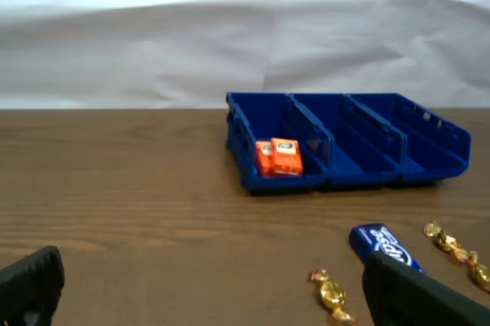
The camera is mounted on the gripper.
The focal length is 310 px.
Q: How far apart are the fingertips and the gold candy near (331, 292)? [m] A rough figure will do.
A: 0.22
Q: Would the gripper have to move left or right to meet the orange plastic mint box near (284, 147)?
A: right
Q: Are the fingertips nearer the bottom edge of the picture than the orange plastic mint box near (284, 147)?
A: yes
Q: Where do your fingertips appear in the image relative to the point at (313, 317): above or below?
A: above
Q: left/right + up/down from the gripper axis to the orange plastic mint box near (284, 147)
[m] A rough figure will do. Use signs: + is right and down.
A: [0.08, 0.10]
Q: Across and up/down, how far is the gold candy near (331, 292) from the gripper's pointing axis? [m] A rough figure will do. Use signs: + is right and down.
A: [0.10, 0.15]
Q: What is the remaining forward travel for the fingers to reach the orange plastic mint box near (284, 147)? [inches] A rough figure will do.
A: 12
